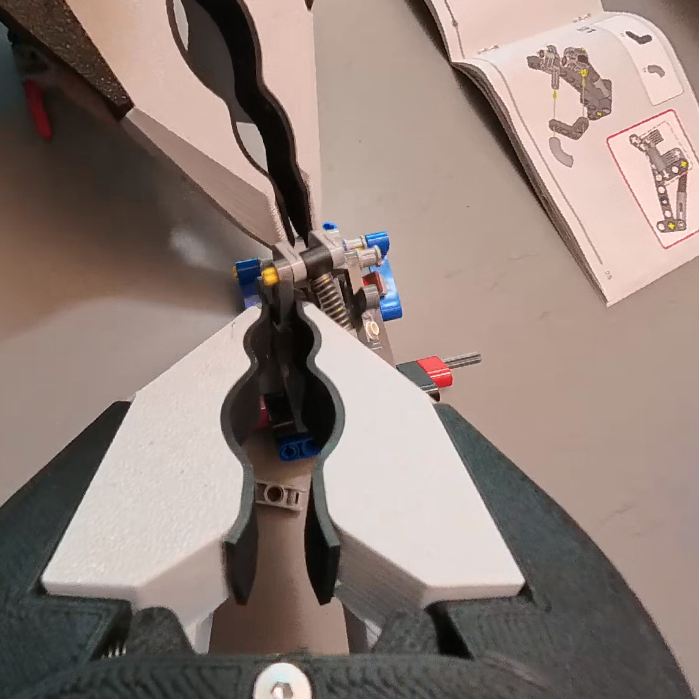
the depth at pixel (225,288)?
18.6 centimeters.
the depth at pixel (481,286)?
22.1 centimeters.
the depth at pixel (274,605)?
16.3 centimeters.
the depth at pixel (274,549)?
16.8 centimeters.
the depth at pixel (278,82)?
13.8 centimeters.
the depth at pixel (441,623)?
6.3 centimeters.
